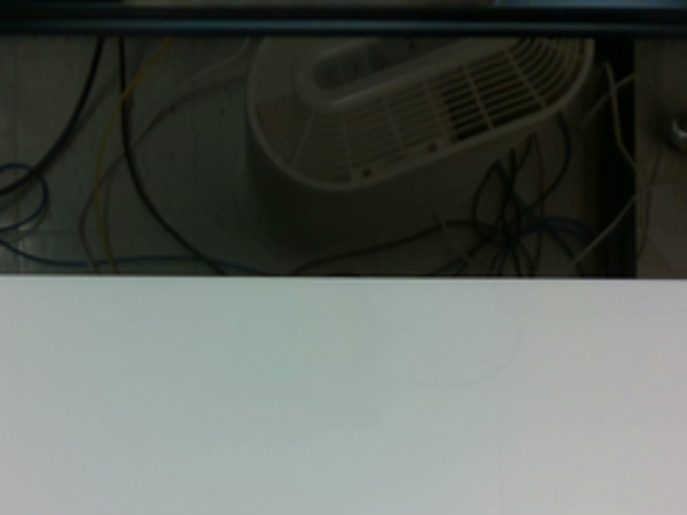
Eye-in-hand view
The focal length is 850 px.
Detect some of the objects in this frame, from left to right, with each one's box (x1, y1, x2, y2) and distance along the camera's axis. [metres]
- yellow cable: [94, 39, 172, 274], 1.431 m
- black cable: [288, 219, 490, 277], 1.406 m
- blue cable: [490, 222, 585, 274], 1.407 m
- black metal frame: [598, 39, 637, 277], 1.395 m

